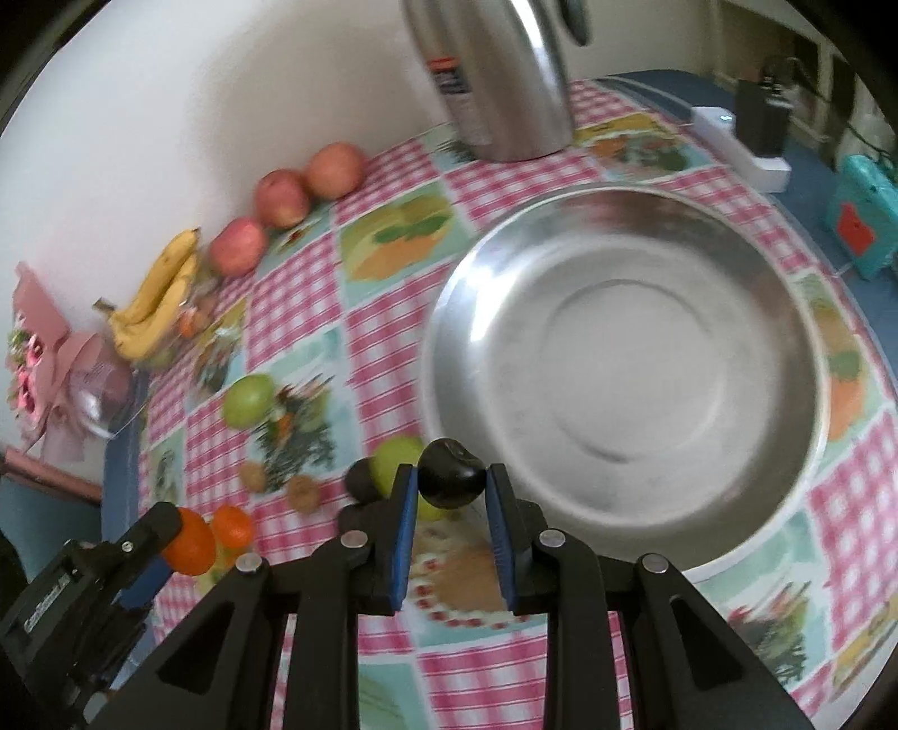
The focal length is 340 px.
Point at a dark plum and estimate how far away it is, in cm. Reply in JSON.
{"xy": [452, 475], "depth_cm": 11.7}
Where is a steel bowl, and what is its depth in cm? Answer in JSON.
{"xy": [629, 270], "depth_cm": 19.2}
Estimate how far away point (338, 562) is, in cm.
6.6
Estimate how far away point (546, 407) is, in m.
0.18
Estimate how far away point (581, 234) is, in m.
0.20
